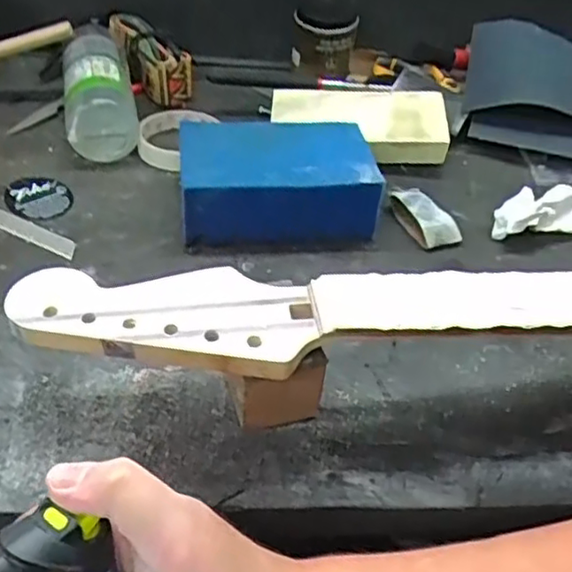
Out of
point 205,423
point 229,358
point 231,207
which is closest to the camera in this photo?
point 229,358

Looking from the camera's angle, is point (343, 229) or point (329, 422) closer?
point (329, 422)

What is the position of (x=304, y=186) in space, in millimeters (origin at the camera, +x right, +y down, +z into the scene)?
(14, -78, 519)

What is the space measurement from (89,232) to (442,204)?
308 mm

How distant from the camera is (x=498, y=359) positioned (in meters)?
0.464

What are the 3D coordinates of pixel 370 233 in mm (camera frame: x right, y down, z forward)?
(71, -45, 558)

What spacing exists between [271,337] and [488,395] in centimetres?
16.6

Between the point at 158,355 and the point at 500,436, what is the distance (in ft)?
0.722

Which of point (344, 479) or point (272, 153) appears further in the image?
point (272, 153)

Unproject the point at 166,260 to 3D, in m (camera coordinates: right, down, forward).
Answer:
(-0.094, -0.020, 0.516)

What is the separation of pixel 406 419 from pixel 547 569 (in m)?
0.116

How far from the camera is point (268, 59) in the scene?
80.2cm

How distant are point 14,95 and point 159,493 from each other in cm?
59.2

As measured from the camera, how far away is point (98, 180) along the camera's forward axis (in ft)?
1.982

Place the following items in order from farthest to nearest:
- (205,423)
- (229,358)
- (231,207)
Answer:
(231,207), (205,423), (229,358)

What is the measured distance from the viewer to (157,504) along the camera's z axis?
0.270 metres

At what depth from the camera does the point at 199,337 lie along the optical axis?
368 millimetres

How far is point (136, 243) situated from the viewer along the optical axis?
1.756 feet

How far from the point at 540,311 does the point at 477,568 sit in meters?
0.152

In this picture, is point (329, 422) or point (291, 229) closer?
point (329, 422)

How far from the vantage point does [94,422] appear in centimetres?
40.3

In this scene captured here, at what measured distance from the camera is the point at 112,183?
0.602 metres

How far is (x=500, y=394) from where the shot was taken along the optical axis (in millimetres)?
443
